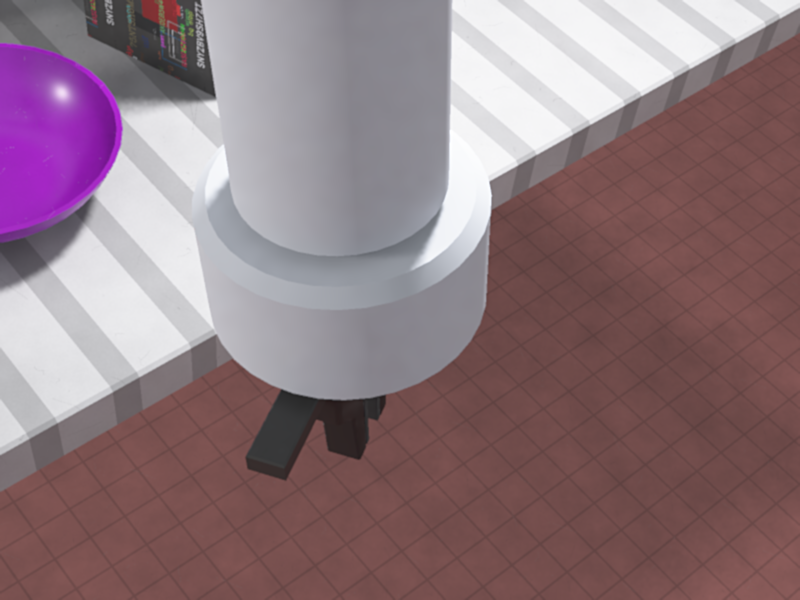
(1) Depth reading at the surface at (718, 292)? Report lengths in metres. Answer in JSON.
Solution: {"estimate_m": 1.74}
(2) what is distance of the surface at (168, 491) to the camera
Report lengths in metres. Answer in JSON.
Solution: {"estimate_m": 1.47}
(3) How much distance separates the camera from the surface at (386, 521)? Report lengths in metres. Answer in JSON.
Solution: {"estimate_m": 1.47}
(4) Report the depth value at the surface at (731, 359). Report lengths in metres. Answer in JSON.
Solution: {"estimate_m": 1.67}
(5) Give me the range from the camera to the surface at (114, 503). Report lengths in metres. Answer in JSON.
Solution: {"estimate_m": 1.45}
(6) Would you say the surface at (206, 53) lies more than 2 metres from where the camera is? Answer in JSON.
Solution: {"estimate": false}
